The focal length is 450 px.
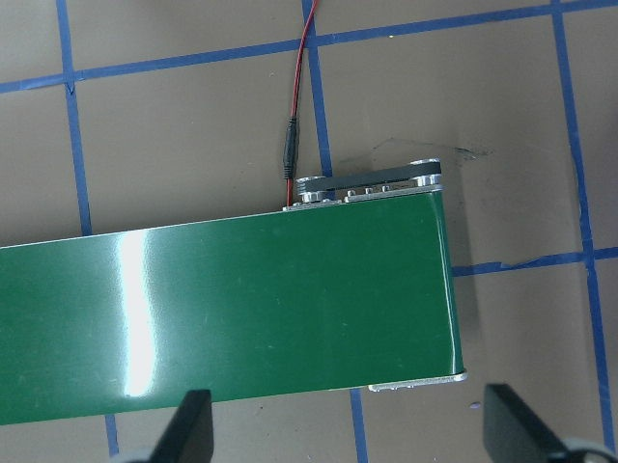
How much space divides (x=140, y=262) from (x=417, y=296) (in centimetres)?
23.5

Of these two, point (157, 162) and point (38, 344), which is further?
point (157, 162)

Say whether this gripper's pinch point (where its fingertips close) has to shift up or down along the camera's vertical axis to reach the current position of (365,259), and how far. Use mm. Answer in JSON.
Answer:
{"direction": "up", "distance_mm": 34}

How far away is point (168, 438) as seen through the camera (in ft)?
0.37

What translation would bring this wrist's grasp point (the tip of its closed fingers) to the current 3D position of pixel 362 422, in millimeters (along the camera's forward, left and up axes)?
(276, -36, -129)

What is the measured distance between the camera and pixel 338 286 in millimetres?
374

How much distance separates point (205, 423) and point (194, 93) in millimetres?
368

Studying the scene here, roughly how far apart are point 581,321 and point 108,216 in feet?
1.55

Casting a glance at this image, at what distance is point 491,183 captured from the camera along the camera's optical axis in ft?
1.41

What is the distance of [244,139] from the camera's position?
0.44 m

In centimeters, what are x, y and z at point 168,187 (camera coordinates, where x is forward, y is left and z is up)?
(43.9, 14.4, 4.0)

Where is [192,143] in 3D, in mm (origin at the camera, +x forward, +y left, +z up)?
(438, 120, 84)

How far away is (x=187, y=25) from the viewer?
17.19 inches

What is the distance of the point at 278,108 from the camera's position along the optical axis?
435 millimetres

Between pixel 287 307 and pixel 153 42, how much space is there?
11.44 inches

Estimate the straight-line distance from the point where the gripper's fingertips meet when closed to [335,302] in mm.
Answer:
215

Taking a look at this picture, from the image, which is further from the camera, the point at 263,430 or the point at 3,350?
the point at 263,430

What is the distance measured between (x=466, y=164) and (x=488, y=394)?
1.059 feet

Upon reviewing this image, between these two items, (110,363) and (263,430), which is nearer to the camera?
(110,363)

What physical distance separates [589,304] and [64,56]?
0.57m

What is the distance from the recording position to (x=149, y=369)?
380 millimetres

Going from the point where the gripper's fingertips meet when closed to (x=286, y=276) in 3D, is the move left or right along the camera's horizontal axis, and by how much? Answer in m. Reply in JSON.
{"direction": "left", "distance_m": 0.035}

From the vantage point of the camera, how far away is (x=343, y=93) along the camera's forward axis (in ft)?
1.42

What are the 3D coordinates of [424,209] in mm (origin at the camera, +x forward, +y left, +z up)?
(370, -91, 16)

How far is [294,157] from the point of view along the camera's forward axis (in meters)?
0.43
